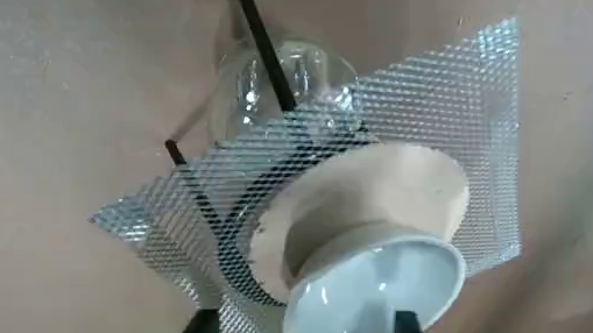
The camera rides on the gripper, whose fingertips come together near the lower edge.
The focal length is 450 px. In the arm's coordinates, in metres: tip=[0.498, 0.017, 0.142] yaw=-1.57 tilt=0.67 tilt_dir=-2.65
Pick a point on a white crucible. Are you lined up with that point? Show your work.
White crucible: pixel (366, 282)
Where the gripper would land, going straight down: (309, 328)
Gap right in the picture ≈ 0.021 m
Gap up in the picture ≈ 0.015 m
Picture right, in the arm's axes = (cos(yaw), sin(yaw)) = (cos(-1.57), sin(-1.57)) = (0.001, -1.000)
Picture up, in the arm's axes = (-sin(yaw), cos(yaw)) = (1.000, 0.001)
Move = gap right × picture right + gap up × picture up = 0.021 × (0.001, -1.000) + 0.015 × (1.000, 0.001) = (0.015, -0.021) m
Goal = tip + move = (0.498, 0.017) + (0.015, -0.021) = (0.513, -0.004) m
Length of the move = √(0.015² + (-0.021)²) = 0.026 m
Lined up (within 0.02 m)? 0.026 ≥ 0.02, so no
